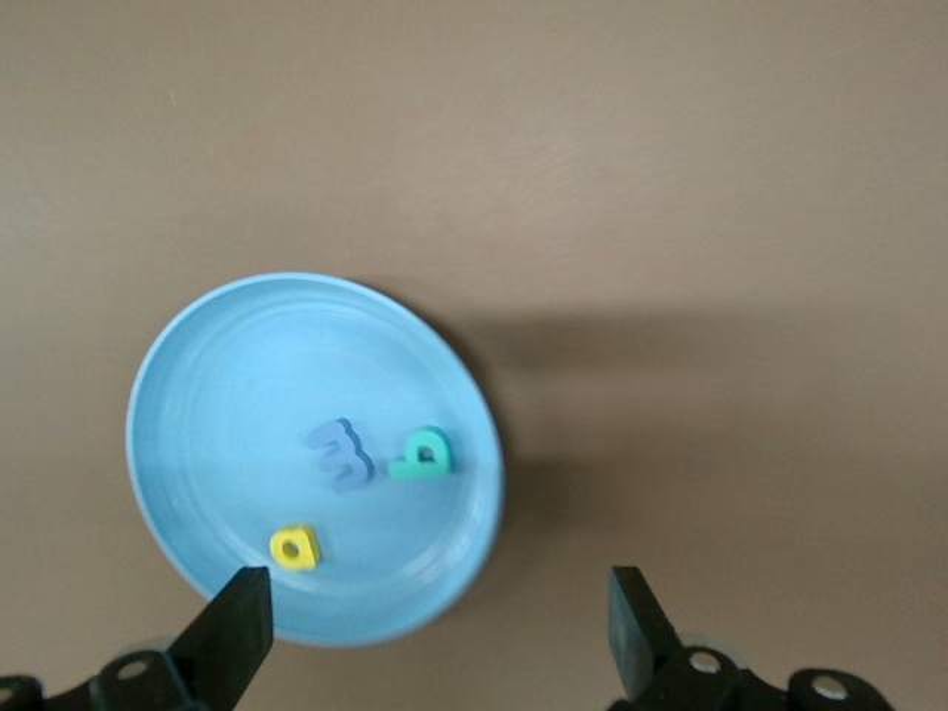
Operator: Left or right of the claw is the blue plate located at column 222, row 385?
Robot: Left, judging by the image.
